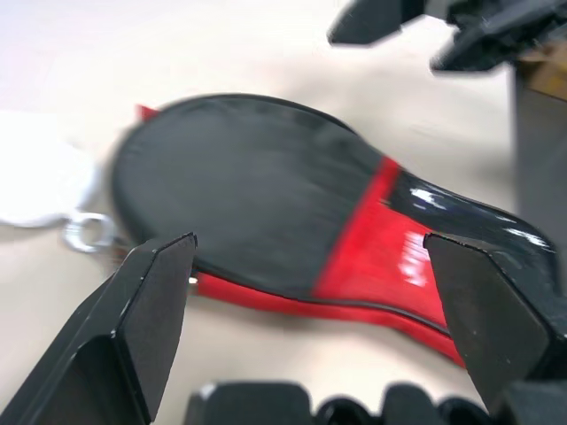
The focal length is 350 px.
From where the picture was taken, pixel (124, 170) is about 0.203 meters away.
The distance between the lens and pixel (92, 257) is 0.179 meters.
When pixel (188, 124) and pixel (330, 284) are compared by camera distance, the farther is pixel (188, 124).
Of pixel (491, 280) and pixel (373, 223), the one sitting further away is pixel (373, 223).
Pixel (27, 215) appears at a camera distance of 0.184 meters.
